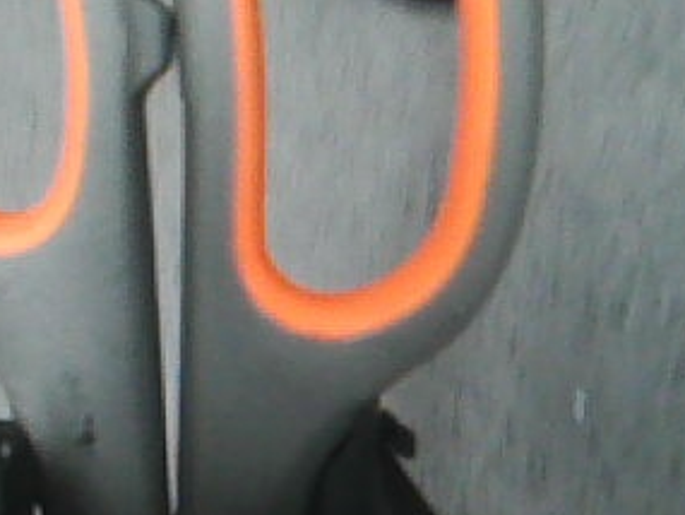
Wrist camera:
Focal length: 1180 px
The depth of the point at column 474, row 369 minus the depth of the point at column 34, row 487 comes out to 24 cm.
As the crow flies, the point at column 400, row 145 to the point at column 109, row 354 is 27 cm.
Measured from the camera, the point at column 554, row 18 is 36 cm away.
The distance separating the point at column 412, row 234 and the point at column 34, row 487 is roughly 26 cm.
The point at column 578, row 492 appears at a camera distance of 32 cm.
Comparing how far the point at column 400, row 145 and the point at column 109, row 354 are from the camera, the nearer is the point at column 109, row 354.
